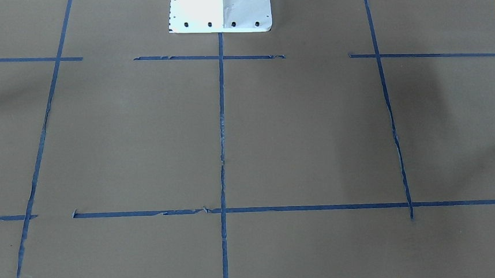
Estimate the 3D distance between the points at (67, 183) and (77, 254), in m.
0.157
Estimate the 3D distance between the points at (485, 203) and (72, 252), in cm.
87.0
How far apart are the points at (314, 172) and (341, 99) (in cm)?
20.9
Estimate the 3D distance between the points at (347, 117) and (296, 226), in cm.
29.8
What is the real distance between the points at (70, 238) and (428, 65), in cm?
93.2
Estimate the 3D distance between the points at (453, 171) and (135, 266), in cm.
70.9
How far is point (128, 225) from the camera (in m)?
0.812
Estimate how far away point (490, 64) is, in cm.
102.3
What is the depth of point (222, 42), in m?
1.016
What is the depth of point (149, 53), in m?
0.993
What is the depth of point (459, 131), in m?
0.939
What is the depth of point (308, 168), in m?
0.884
